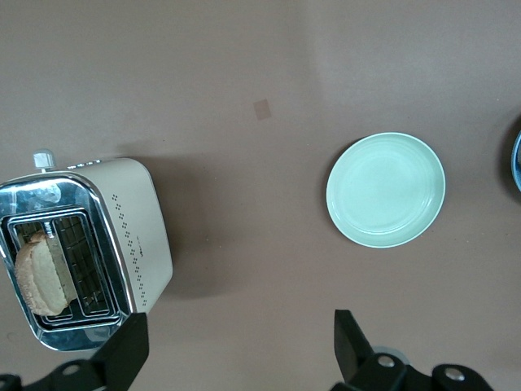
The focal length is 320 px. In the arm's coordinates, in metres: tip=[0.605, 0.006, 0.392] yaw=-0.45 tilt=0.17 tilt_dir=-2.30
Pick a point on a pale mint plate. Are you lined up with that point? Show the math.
Pale mint plate: at (386, 183)
Where the gripper would land: (267, 177)
Error right in the picture ~ 0.204 m
Error up in the picture ~ -0.011 m
Picture right, in the arm's axes = (cos(yaw), sin(yaw)) = (cos(-0.45), sin(-0.45)) = (0.900, -0.435)
Picture up, in the arm's axes = (-sin(yaw), cos(yaw)) = (0.435, 0.900)
Move = error right * picture right + error up * picture up = 0.204 * (0.900, -0.435) + (-0.011) * (0.435, 0.900) = (0.179, -0.099) m
Target = tip + move = (0.605, 0.006) + (0.179, -0.099) = (0.784, -0.093) m
Distance to move = sqrt(0.179**2 + (-0.099)**2) = 0.205 m
Lined up (within 0.02 m)? 0.205 >= 0.02, so no
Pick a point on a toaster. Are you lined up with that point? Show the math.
Toaster: at (98, 205)
Where the gripper would land: (267, 177)
Error right in the picture ~ -0.202 m
Error up in the picture ~ 0.001 m
Picture right, in the arm's axes = (cos(yaw), sin(yaw)) = (cos(-0.45), sin(-0.45)) = (0.900, -0.435)
Picture up, in the arm's axes = (-sin(yaw), cos(yaw)) = (0.435, 0.900)
Move = error right * picture right + error up * picture up = -0.202 * (0.900, -0.435) + 0.001 * (0.435, 0.900) = (-0.181, 0.089) m
Target = tip + move = (0.605, 0.006) + (-0.181, 0.089) = (0.424, 0.095) m
Distance to move = sqrt((-0.181)**2 + 0.089**2) = 0.202 m
Lined up (within 0.02 m)? 0.202 >= 0.02, so no
